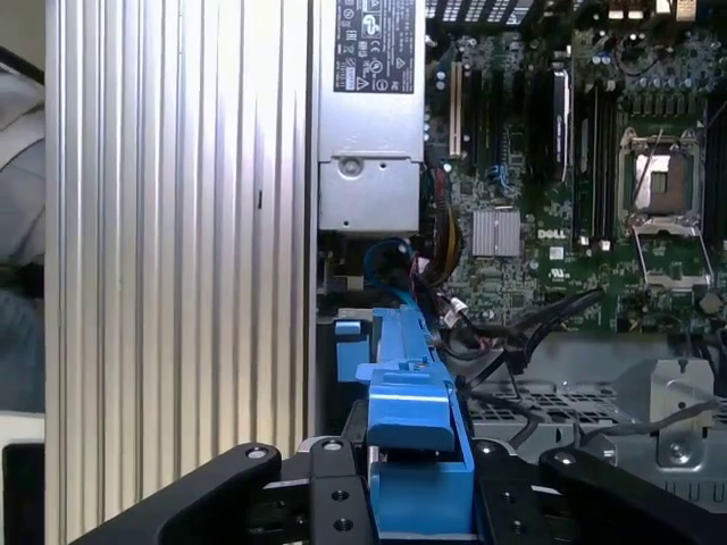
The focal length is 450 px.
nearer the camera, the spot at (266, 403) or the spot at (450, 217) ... the spot at (450, 217)
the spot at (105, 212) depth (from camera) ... 45 cm
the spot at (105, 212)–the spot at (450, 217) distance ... 34 cm
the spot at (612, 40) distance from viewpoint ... 41 cm
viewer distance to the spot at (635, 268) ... 43 cm
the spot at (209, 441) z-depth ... 45 cm
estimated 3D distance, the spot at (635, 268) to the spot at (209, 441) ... 45 cm
